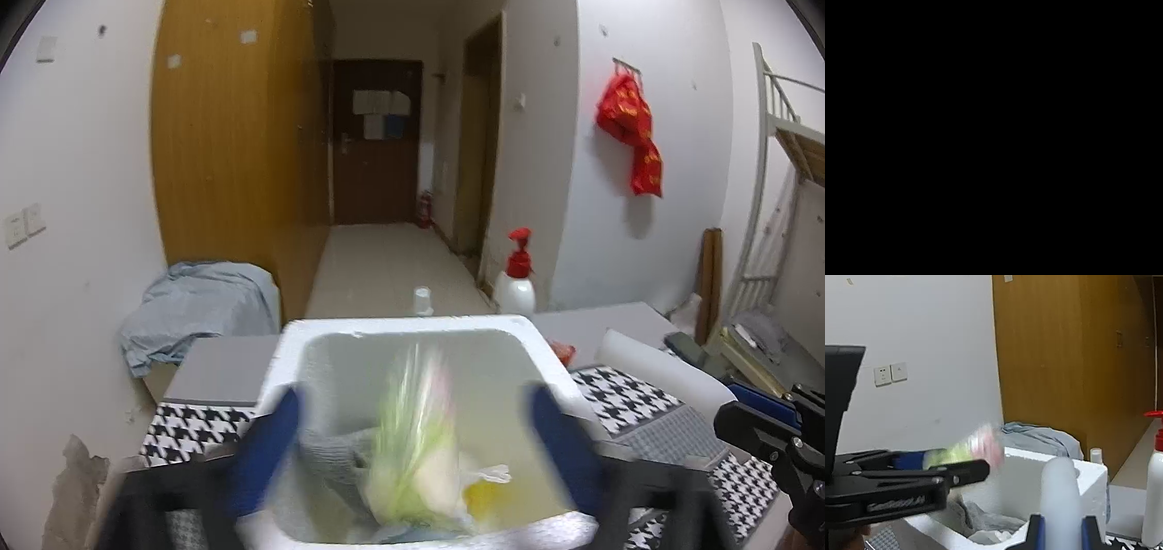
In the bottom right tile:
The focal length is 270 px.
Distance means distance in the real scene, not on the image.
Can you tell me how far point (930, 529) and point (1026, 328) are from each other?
150.5 cm

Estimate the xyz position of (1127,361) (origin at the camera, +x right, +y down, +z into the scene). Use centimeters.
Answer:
(108.5, -46.4, 205.1)

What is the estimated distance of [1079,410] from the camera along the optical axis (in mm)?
1460

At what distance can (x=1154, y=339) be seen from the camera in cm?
314.2

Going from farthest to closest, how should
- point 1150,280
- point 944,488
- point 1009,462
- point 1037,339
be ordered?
point 1150,280
point 1037,339
point 1009,462
point 944,488

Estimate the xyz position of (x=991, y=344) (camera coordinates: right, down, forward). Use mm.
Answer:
(-26, -435, 1704)

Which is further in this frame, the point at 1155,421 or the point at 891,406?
the point at 1155,421

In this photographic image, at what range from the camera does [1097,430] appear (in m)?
1.611

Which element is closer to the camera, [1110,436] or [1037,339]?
[1037,339]

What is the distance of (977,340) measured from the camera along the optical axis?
5.273 ft

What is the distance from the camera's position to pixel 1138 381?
2432mm

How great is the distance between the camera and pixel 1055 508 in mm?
114

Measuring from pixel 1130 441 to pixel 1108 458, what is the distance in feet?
2.274

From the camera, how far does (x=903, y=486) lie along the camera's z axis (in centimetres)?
14.9

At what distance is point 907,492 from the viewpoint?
14.6 centimetres

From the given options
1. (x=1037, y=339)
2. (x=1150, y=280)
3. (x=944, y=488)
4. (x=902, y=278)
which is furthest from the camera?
(x=1150, y=280)

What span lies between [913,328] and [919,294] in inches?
7.51

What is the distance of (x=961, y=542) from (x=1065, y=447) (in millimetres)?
1298

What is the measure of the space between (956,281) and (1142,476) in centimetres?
196.5

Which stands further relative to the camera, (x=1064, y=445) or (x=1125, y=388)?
(x=1125, y=388)

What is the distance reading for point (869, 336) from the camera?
1.103 meters

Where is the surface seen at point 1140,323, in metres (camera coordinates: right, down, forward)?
(1.457, -0.987, 2.428)

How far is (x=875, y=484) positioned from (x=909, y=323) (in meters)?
1.258
